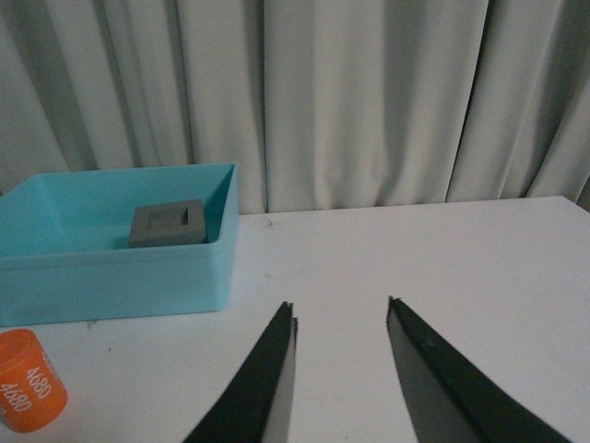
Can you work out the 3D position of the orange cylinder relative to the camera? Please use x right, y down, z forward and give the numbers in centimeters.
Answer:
[-22.0, 14.3, 30.6]
